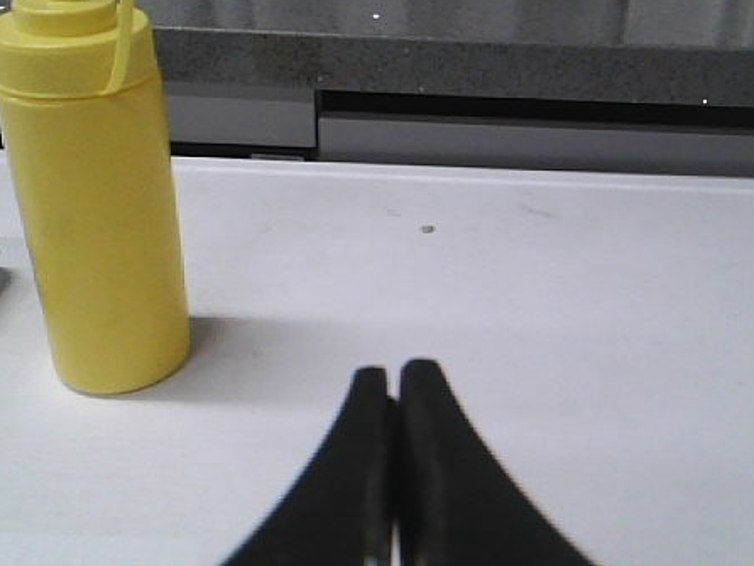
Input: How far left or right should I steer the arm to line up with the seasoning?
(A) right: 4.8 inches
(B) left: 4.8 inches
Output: B
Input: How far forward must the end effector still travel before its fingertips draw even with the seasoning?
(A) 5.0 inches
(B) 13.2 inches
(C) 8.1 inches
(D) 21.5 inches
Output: C
